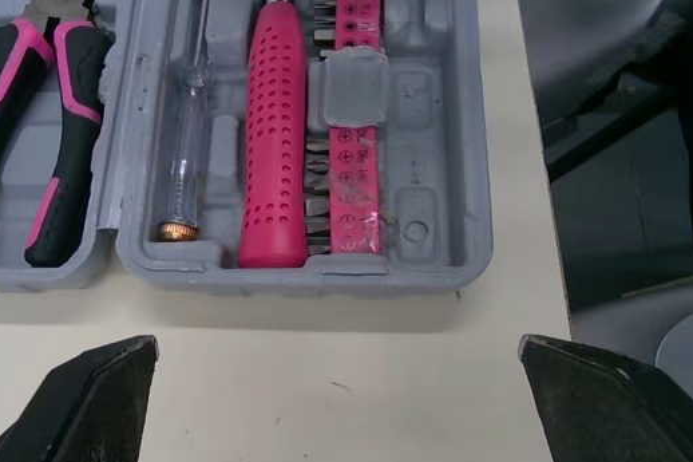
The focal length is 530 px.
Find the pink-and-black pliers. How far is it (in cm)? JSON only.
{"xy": [56, 32], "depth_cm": 19.6}
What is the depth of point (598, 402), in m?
0.077
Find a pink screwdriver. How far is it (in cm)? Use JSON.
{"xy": [273, 243], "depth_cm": 16.6}
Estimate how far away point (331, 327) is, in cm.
17.8
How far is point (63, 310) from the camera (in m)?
0.187
